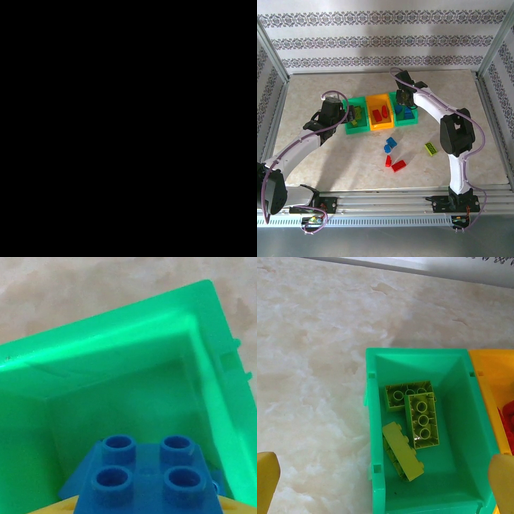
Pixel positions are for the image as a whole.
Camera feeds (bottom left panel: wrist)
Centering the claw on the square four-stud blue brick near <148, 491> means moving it 0.0 inches right and 1.0 inches up.
